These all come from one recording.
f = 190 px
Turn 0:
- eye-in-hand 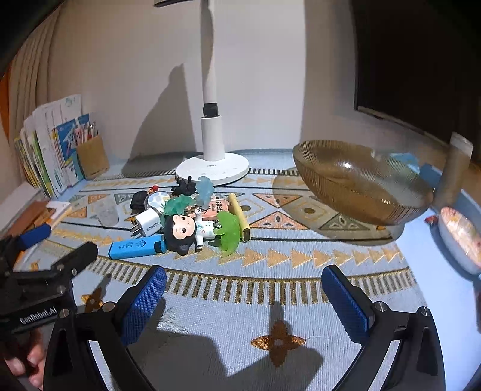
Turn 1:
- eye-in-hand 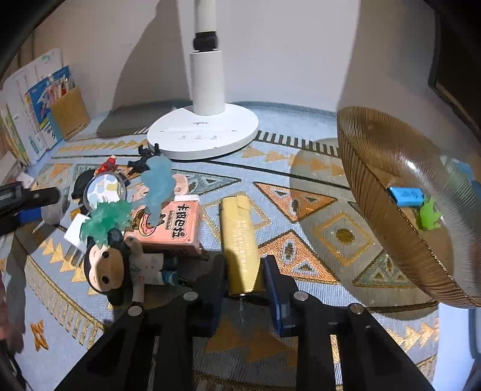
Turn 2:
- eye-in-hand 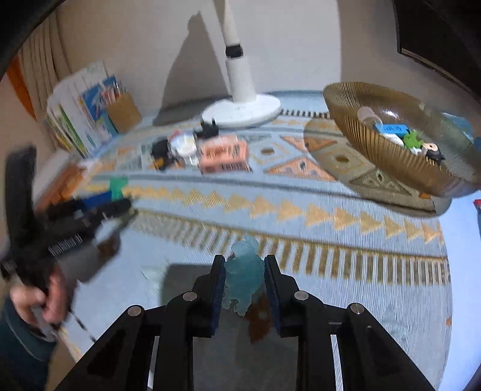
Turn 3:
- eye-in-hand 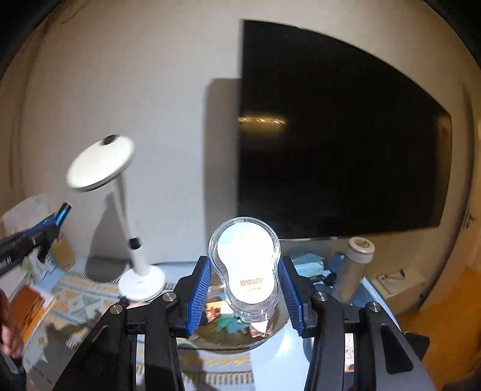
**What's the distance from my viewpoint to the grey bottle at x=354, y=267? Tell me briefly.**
That's 35.2 cm.

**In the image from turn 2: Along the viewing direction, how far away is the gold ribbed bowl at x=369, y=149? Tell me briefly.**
I'd estimate 13.8 cm.

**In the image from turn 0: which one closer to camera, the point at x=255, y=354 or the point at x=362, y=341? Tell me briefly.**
Closer: the point at x=362, y=341

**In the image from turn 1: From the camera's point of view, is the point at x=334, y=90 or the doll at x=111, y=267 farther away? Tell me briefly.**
Probably the point at x=334, y=90.

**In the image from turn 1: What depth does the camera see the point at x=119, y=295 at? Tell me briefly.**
9.6 cm from the camera.

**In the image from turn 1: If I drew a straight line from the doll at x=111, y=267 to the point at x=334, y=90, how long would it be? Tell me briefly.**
approx 36.0 cm

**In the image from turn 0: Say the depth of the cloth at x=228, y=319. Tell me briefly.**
Close to 14.4 cm.

